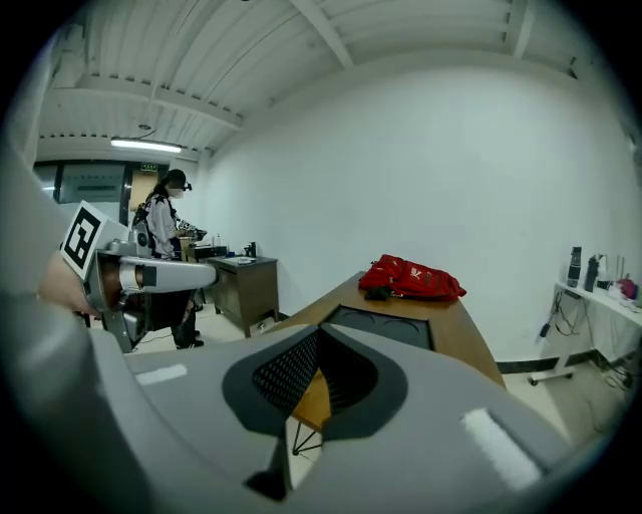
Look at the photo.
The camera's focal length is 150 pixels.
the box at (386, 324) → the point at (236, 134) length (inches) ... 121.3
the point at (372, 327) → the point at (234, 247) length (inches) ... 89.1
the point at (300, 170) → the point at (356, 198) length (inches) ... 25.2
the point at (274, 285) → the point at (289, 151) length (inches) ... 56.1
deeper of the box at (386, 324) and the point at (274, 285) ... point at (274, 285)
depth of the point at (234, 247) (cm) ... 206.1
